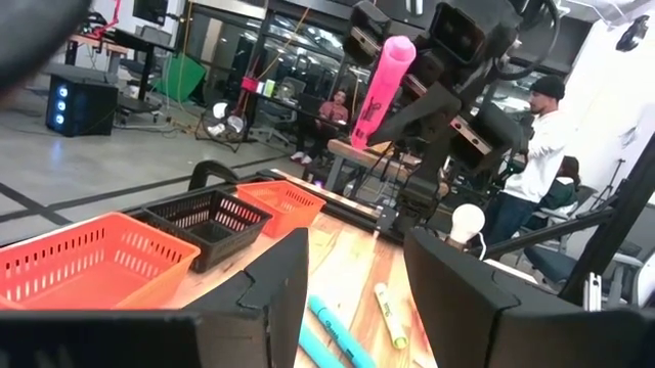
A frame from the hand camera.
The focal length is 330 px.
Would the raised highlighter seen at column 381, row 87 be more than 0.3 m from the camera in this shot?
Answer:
no
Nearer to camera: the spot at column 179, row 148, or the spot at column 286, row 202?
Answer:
spot at column 286, row 202
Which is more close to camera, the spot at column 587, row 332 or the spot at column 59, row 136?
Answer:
spot at column 587, row 332
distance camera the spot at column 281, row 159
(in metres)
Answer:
4.74
